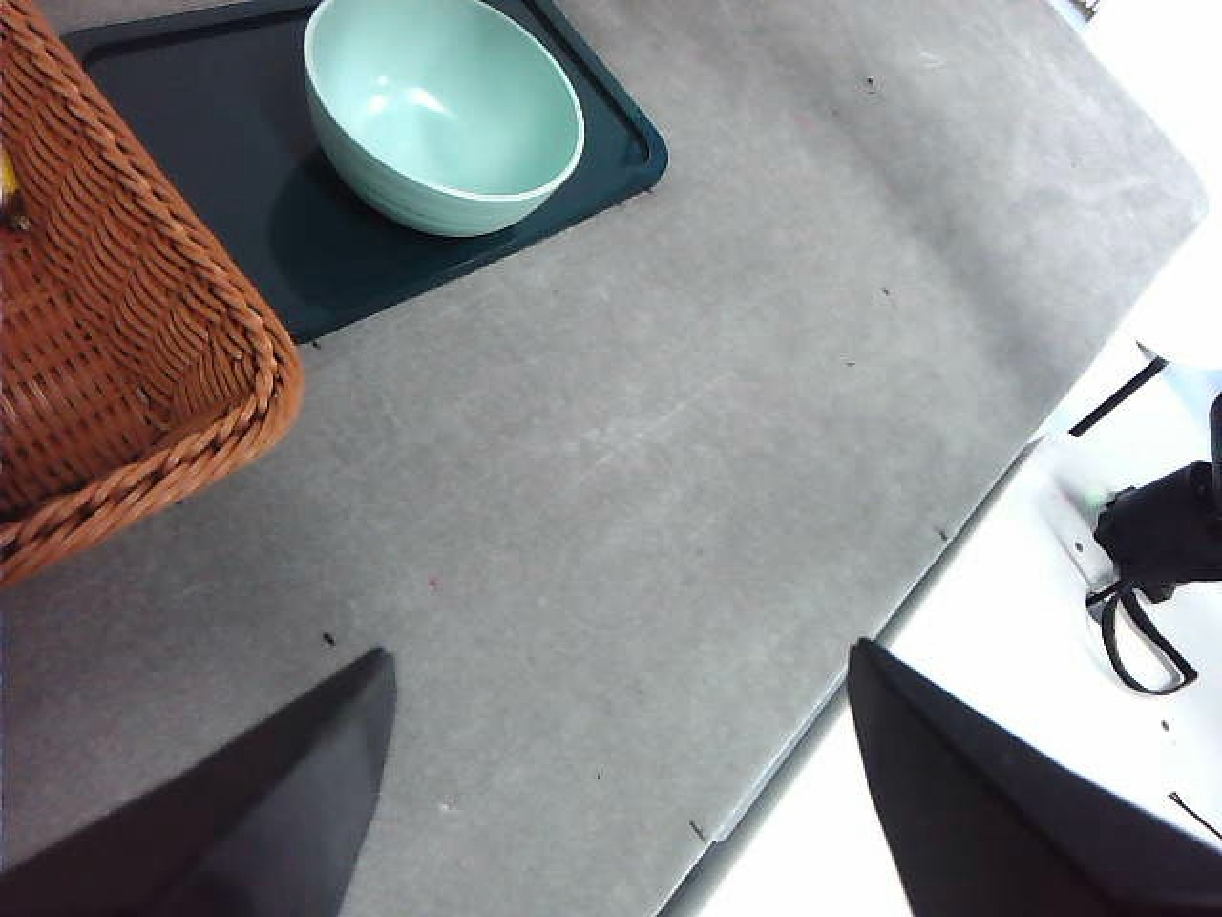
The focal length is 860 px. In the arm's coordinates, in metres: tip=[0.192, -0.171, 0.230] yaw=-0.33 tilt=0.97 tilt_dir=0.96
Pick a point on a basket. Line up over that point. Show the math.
Basket: pixel (149, 373)
Going straight down, the gripper lands at: (392, 860)
Gap right in the image ~ -0.110 m
Gap up in the image ~ 0.149 m
Image right, in the arm's axes = (cos(yaw), sin(yaw)) = (cos(-0.33), sin(-0.33)) = (0.946, -0.324)
Image up, in the arm's axes = (-sin(yaw), cos(yaw)) = (0.324, 0.946)
Move = gap right * image right + gap up * image up = -0.110 * (0.946, -0.324) + 0.149 * (0.324, 0.946) = (-0.056, 0.177) m
Target = tip + move = (0.192, -0.171) + (-0.056, 0.177) = (0.136, 0.006) m
Distance to move = sqrt((-0.056)**2 + 0.177**2) = 0.186 m
Lined up already (within 0.02 m)? 0.186 >= 0.02, so no
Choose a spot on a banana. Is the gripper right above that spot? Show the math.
Banana: pixel (14, 218)
Going straight down, the gripper lands at: (392, 860)
Gap right in the image ~ -0.162 m
Gap up in the image ~ 0.189 m
Image right, in the arm's axes = (cos(yaw), sin(yaw)) = (cos(-0.33), sin(-0.33)) = (0.946, -0.324)
Image up, in the arm's axes = (-sin(yaw), cos(yaw)) = (0.324, 0.946)
Move = gap right * image right + gap up * image up = -0.162 * (0.946, -0.324) + 0.189 * (0.324, 0.946) = (-0.092, 0.231) m
Target = tip + move = (0.192, -0.171) + (-0.092, 0.231) = (0.100, 0.060) m
Distance to move = sqrt((-0.092)**2 + 0.231**2) = 0.249 m
Lined up (within 0.02 m)? 0.249 >= 0.02, so no
